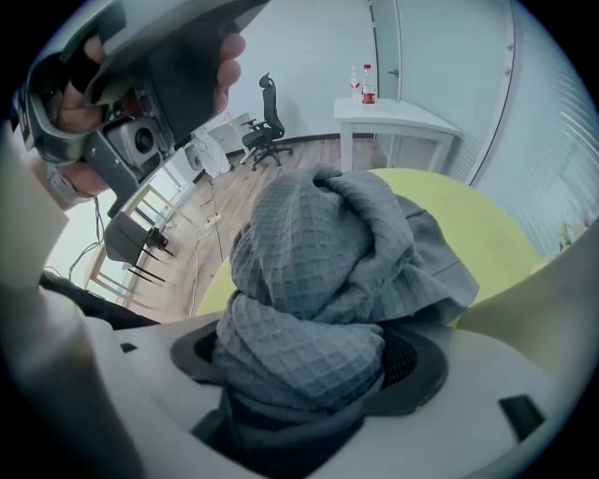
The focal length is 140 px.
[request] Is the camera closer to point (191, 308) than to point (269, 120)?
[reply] Yes.
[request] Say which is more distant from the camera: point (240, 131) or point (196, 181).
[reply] Point (196, 181).
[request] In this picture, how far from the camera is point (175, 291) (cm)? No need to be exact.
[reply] About 110 centimeters.
